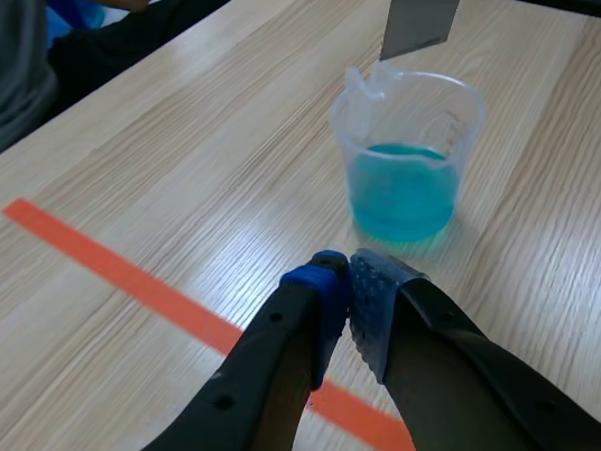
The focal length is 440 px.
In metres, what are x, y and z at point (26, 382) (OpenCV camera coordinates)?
(-0.167, 0.095, 0.265)

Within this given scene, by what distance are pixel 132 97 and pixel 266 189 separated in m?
0.195

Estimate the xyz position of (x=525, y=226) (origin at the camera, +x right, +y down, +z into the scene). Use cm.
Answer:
(16.5, 0.0, 31.7)

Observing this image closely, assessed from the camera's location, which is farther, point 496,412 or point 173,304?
point 173,304

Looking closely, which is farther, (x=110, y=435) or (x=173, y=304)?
(x=173, y=304)

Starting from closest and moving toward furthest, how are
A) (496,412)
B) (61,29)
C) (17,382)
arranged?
(496,412) < (17,382) < (61,29)

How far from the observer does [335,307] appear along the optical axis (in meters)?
0.113

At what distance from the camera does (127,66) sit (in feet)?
2.492

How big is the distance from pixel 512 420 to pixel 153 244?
30.2 cm

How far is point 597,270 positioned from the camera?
289 mm

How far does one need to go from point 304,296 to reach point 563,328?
238mm

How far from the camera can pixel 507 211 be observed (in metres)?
0.327

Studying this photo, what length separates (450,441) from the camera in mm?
79

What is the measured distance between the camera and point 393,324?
0.331 ft

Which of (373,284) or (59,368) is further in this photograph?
(59,368)

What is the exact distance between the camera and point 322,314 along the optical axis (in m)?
0.105

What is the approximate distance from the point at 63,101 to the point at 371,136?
2.028ft

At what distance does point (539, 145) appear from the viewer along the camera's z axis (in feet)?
1.217

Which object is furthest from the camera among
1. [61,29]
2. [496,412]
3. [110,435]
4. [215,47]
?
[61,29]

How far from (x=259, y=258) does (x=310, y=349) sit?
0.708 feet

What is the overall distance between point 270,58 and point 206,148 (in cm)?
15.0

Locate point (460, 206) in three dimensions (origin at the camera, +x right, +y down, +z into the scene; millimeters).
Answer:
(122, -14, 333)

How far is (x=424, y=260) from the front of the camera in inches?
11.93
